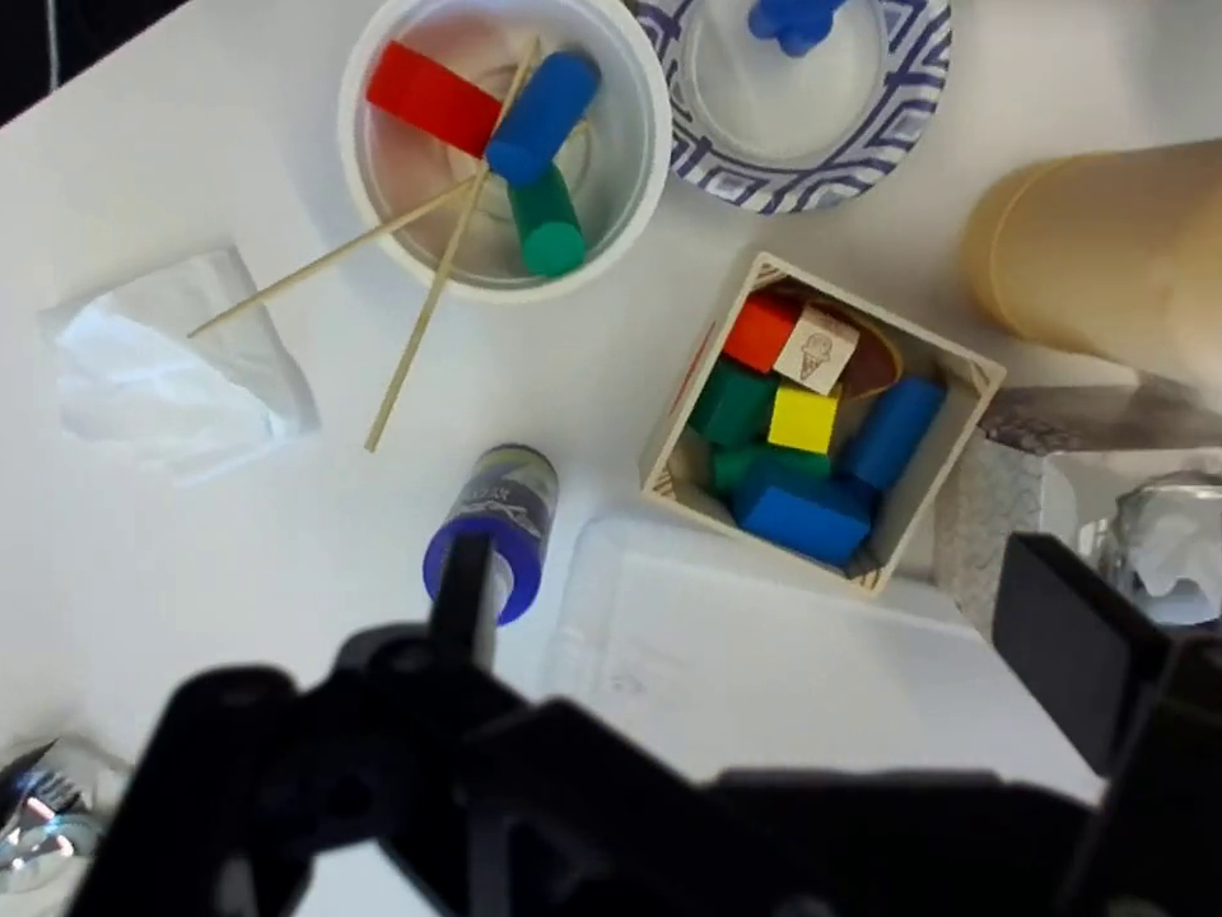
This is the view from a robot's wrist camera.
<question>Give me the width of the white tissue at pixel (186,403), please. No need to be exact.</question>
<answer>Somewhere near 5 inches.</answer>
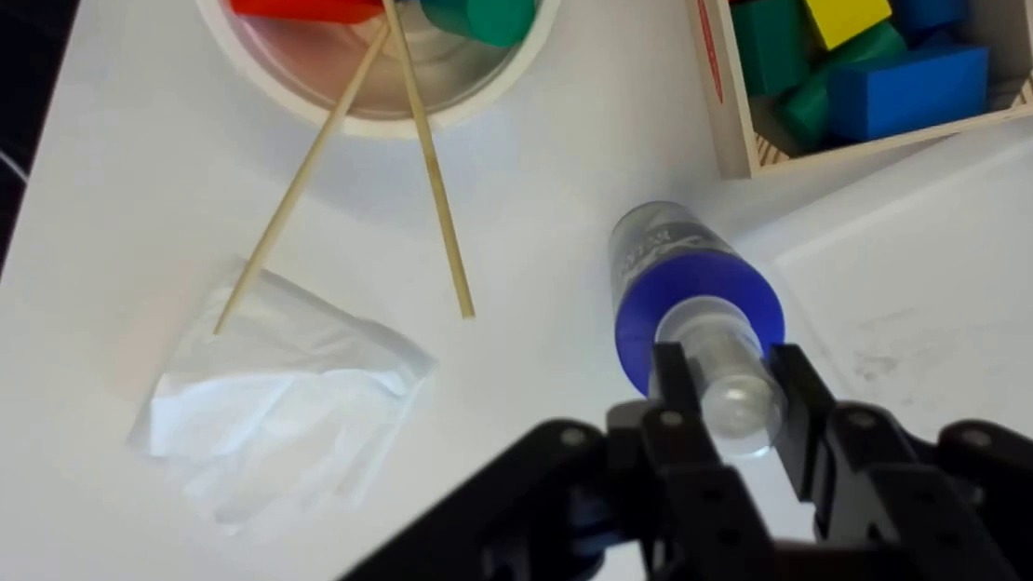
<question>Give me the width of the white napkin, please. No need to be exact.</question>
<answer>Somewhere near 4 inches.</answer>
